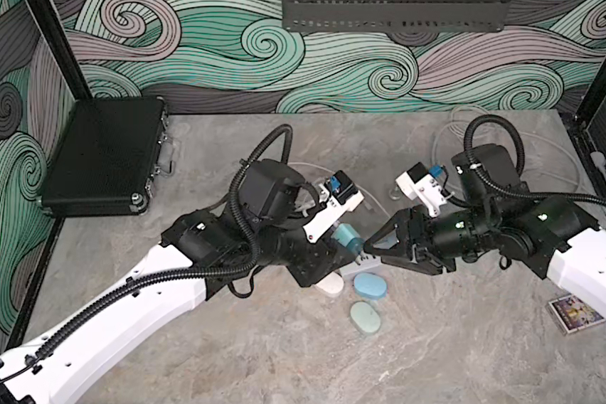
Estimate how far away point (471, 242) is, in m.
0.64
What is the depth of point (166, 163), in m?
1.14
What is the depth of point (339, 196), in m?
0.65
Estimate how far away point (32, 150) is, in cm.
102.6
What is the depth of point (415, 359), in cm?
87.2
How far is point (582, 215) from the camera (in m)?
0.55
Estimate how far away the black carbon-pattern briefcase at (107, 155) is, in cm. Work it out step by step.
Endpoints: (52, 155), (162, 155)
Real size: about 22.7 cm
Apparent size = 162 - 52 = 110 px
Focal length: about 520 px
Distance = focal length * real size / apparent size = 520 * 22.7 / 110 = 107.3 cm
